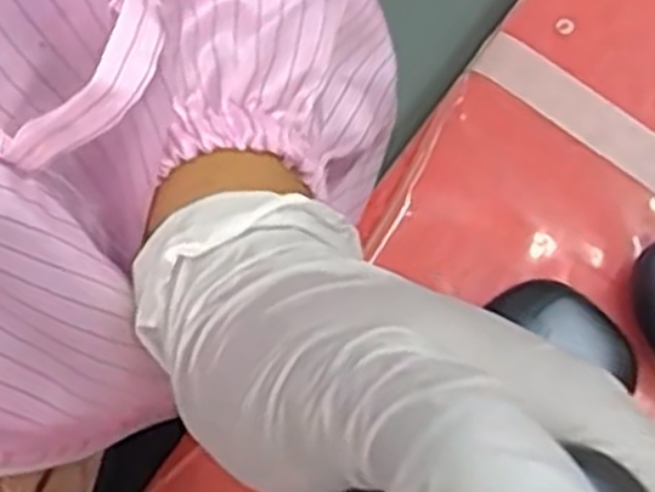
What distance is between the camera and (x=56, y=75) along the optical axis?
167 millimetres

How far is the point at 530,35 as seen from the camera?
361 millimetres

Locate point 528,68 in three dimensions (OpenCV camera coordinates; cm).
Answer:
(7.4, -6.5, 35.5)

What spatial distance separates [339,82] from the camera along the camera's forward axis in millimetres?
259

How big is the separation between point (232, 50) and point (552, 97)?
0.162m

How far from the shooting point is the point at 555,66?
1.168 ft

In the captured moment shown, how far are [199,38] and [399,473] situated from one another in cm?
13.0

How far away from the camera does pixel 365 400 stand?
0.135 m

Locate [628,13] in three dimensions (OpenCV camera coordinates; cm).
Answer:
(11.2, -8.6, 35.9)

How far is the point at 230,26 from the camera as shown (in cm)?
22.5

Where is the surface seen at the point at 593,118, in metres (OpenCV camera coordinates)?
(0.095, -0.046, 0.347)

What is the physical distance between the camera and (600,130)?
344mm

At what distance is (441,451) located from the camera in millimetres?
123

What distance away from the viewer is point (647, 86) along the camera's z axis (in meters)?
0.348
